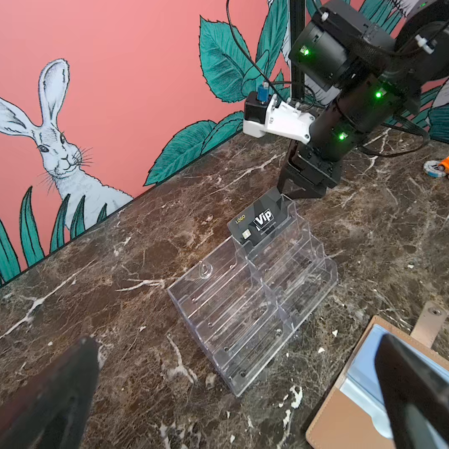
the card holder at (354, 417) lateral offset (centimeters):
right by 12.1
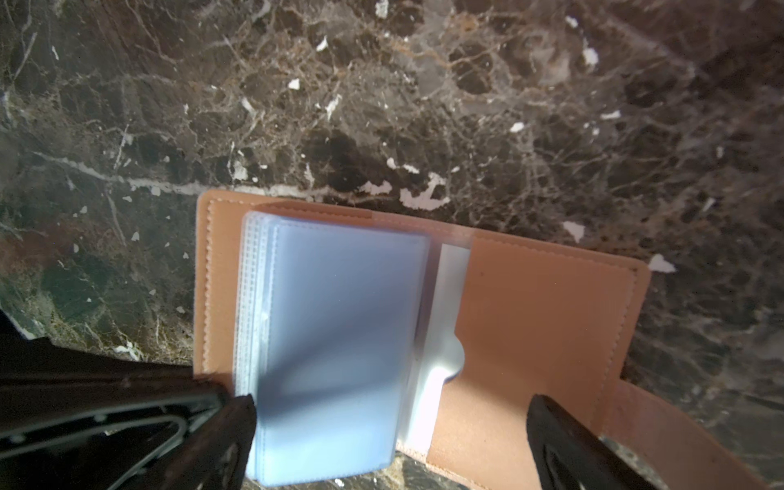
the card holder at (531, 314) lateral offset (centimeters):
right by 5.3
